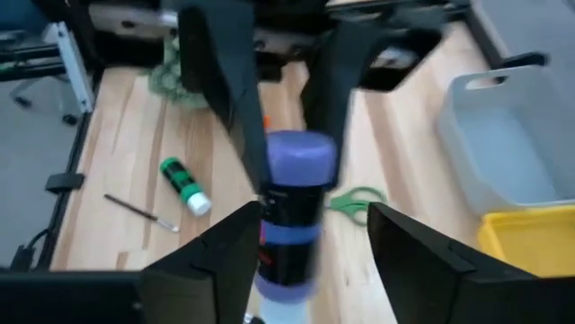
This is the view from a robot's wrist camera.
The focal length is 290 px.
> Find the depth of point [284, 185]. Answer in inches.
4.6 in.
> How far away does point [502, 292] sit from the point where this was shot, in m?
0.048 m.
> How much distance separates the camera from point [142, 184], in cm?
46.2 cm.
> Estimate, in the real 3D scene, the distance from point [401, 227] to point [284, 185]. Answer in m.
0.049 m.
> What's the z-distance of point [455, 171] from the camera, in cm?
41.5 cm.
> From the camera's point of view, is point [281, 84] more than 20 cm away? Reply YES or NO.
YES.
